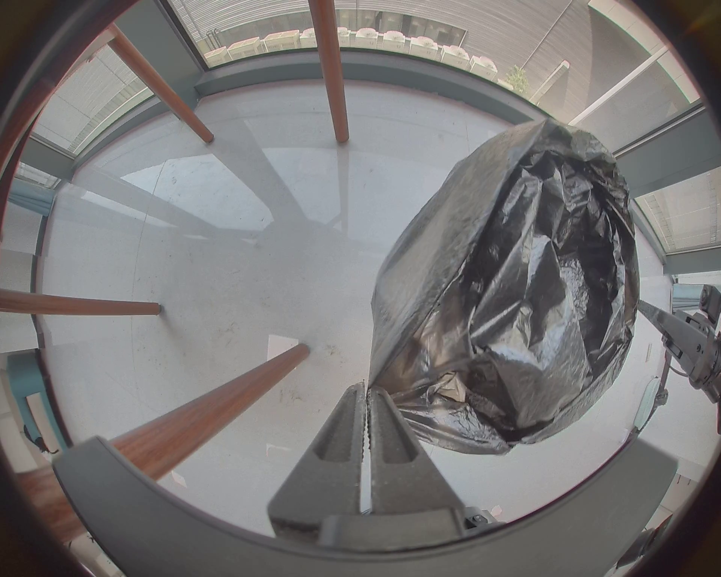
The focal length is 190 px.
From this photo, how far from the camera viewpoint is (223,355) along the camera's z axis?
331mm

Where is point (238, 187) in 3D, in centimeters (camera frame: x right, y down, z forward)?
(-25.4, -21.2, 33.9)

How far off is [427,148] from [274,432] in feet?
2.240

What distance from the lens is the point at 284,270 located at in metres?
0.338

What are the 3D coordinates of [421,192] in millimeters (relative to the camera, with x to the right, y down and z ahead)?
(120, -187, 348)

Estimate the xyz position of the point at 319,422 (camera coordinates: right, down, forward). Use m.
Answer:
(-0.079, 0.260, 0.331)

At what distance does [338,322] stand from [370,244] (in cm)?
14.8

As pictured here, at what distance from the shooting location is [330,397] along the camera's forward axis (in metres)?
0.333

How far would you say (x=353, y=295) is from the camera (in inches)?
13.38

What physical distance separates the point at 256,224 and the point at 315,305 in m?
0.196

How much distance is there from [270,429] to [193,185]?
1.883ft

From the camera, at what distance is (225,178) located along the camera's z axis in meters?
0.339

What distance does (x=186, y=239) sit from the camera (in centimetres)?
33.4

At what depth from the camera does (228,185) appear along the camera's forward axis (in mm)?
339

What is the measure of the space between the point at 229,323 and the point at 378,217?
349 mm

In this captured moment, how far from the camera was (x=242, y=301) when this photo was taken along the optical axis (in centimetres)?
33.5

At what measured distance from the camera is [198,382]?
0.328 m

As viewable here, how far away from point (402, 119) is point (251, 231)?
1.352 ft
